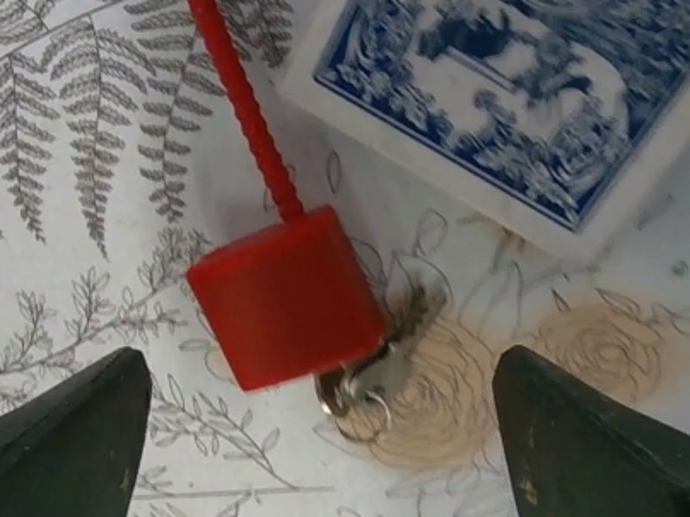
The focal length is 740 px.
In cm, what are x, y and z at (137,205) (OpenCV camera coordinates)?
(-4.9, -1.3, 17.5)

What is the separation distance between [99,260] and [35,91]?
43 millimetres

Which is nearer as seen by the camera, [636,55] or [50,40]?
[636,55]

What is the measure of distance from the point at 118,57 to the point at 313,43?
0.176 ft

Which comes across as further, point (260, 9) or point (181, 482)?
point (181, 482)

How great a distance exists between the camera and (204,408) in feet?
0.627

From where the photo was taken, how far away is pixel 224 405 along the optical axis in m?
0.189

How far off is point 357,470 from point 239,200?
0.074 metres

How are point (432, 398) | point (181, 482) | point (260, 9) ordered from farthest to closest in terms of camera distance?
point (181, 482)
point (432, 398)
point (260, 9)

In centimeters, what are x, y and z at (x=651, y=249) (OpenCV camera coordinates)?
(6.1, -0.2, 14.8)

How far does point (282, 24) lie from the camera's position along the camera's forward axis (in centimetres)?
15.1

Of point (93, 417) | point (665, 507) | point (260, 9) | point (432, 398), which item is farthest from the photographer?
point (432, 398)

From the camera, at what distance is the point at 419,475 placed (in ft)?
0.595

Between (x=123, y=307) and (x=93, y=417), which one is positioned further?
(x=123, y=307)

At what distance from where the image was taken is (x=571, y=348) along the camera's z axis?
0.160m

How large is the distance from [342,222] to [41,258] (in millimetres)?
81

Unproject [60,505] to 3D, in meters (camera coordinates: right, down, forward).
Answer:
(-0.039, 0.034, 0.099)

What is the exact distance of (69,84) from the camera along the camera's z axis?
168 millimetres

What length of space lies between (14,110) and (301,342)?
8.9cm

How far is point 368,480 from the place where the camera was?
0.186 metres

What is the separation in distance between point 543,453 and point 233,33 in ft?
0.334

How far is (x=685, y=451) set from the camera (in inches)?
3.58

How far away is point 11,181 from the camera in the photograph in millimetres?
181
